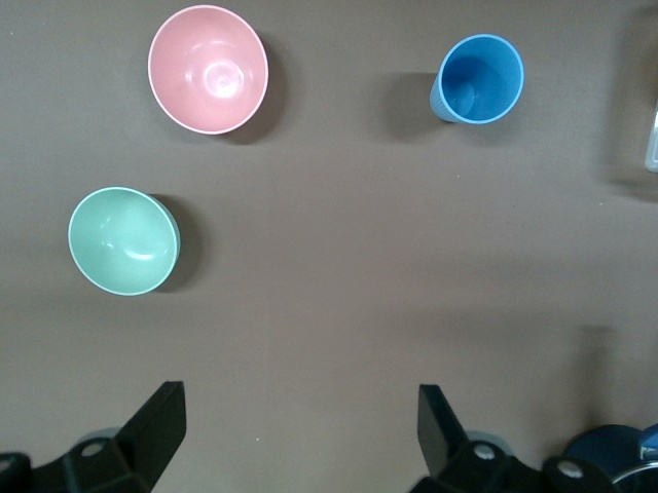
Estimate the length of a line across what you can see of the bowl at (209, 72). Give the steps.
Physical span ≈ 13.5 cm
Opposite edges: (148, 69), (267, 69)
Span in pixels = 267 − 148 = 119 px
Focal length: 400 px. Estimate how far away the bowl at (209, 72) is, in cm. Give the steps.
Depth = focal length × physical span ÷ span in pixels = 400 × 13.5 ÷ 119 = 45.4 cm
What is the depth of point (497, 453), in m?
0.102
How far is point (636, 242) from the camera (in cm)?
52.0
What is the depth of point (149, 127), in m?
0.509
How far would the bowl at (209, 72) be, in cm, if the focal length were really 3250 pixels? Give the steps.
Depth = focal length × physical span ÷ span in pixels = 3250 × 13.5 ÷ 119 = 368.7 cm
